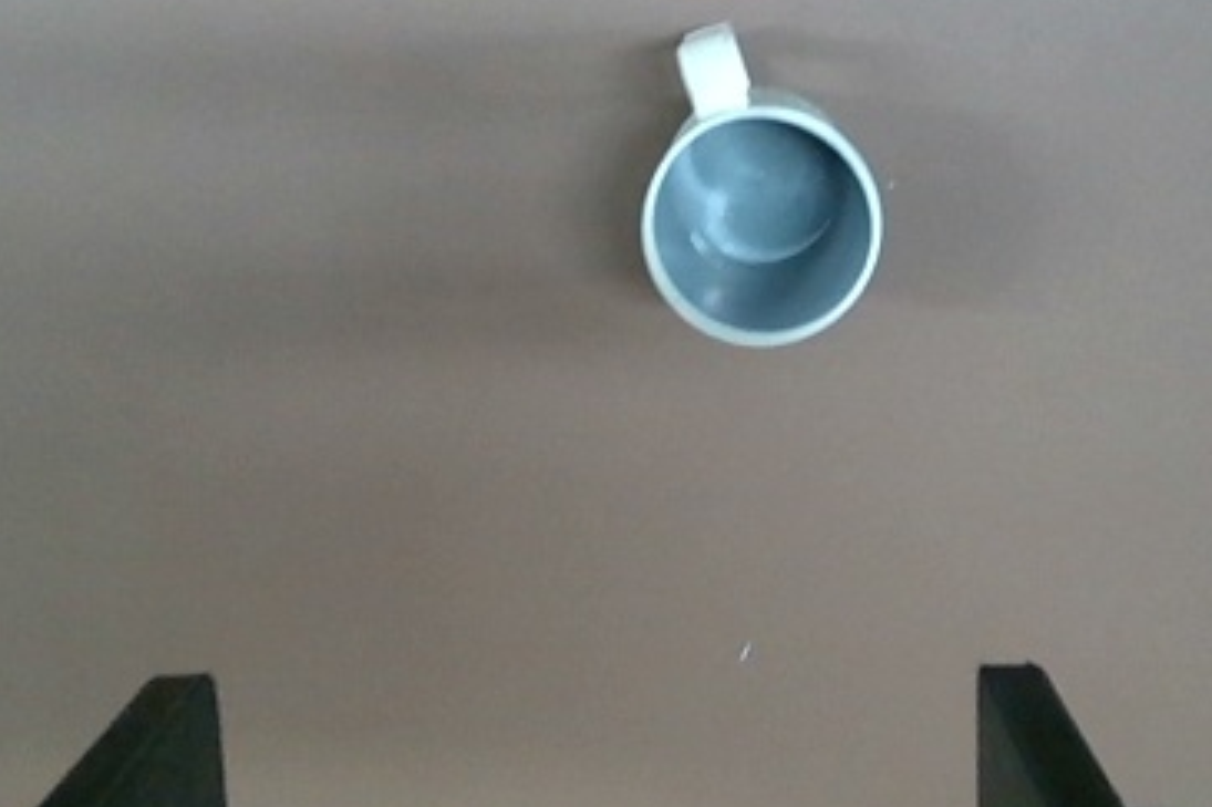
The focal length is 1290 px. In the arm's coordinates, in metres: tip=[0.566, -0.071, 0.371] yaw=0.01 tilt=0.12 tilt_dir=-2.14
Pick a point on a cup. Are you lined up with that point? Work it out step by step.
Cup: at (765, 200)
Spot straight below the gripper: (711, 175)
Error right in the picture ≈ 0.022 m
Error up in the picture ≈ -0.010 m
Picture right, in the arm's axes = (cos(yaw), sin(yaw)) = (cos(0.01), sin(0.01)) = (1.000, 0.010)
Picture up, in the arm's axes = (-sin(yaw), cos(yaw)) = (-0.010, 1.000)
Move = error right × picture right + error up × picture up = 0.022 × (1.000, 0.010) + (-0.010) × (-0.010, 1.000) = (0.022, -0.010) m
New position = tip + move = (0.566, -0.071) + (0.022, -0.010) = (0.588, -0.081) m
Distance to move = √(0.022² + (-0.010)²) = 0.024 m
Lined up (within 0.02 m)? 0.024 ≥ 0.02, so no
